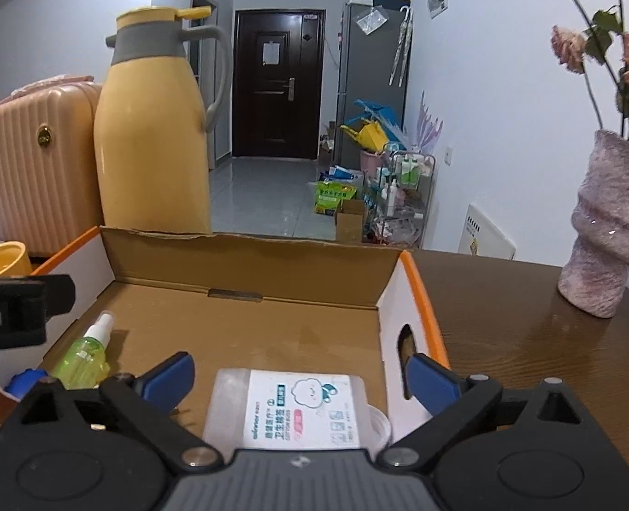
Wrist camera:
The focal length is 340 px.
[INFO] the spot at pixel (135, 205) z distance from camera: 13.4 inches
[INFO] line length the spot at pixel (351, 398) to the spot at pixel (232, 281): 8.1 inches
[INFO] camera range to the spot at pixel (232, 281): 13.5 inches
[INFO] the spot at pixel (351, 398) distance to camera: 6.7 inches
